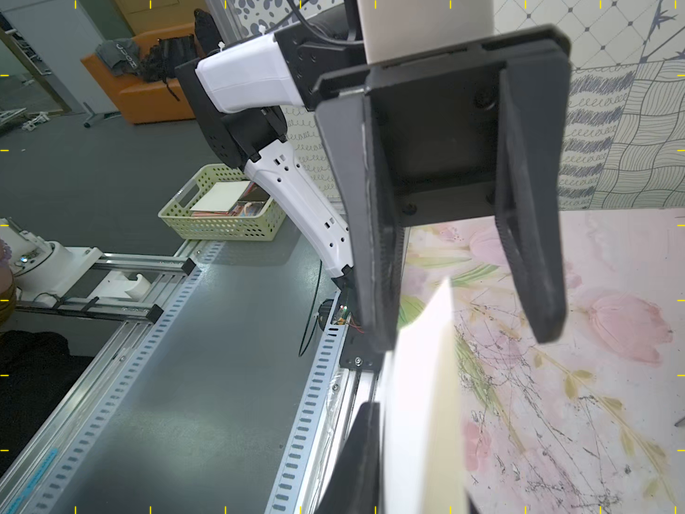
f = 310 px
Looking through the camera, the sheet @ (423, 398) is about 3 inches away.
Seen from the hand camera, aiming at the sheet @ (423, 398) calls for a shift up.
